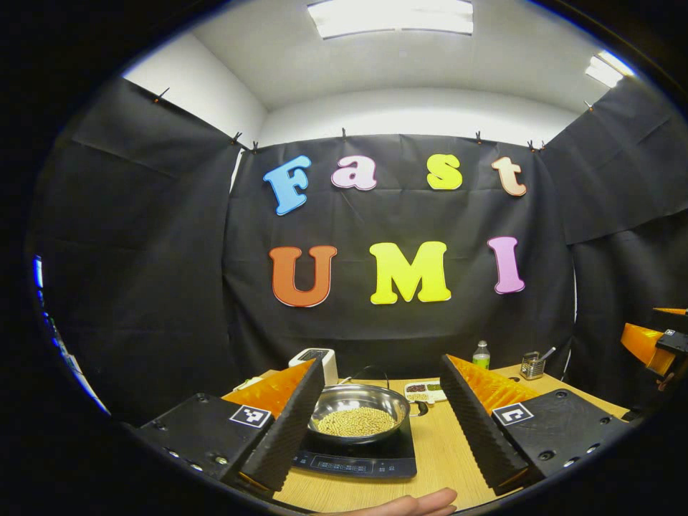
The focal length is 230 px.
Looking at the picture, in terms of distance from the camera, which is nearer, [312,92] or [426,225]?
[426,225]

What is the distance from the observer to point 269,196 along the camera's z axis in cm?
110.1

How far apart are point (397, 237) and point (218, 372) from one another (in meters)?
1.085

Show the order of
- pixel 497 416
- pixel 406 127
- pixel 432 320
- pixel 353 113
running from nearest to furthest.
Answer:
1. pixel 497 416
2. pixel 432 320
3. pixel 406 127
4. pixel 353 113

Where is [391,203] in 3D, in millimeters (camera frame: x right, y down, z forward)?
(211, -281, 998)

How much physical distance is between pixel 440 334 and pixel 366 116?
5.961 ft

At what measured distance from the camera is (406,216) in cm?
97.8

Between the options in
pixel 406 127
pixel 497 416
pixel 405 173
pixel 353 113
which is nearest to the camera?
pixel 497 416

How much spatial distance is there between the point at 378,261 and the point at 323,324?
383 millimetres

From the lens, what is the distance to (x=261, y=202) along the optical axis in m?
1.101

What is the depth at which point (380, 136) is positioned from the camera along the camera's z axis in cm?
108.9

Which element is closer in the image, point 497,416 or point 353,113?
point 497,416

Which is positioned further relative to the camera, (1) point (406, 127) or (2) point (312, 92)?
(2) point (312, 92)

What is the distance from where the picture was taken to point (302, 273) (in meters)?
0.995

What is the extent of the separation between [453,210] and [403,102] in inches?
52.28

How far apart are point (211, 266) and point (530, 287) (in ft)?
4.710

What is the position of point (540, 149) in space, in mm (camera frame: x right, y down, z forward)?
(1147, -782, 848)

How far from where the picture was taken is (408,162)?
1027mm

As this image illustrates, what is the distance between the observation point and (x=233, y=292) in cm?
102.1

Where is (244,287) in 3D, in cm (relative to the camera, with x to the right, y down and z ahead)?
(-47.8, 15.4, 100.6)

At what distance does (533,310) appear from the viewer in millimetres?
692

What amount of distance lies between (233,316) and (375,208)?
889mm

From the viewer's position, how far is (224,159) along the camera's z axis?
1.073 metres
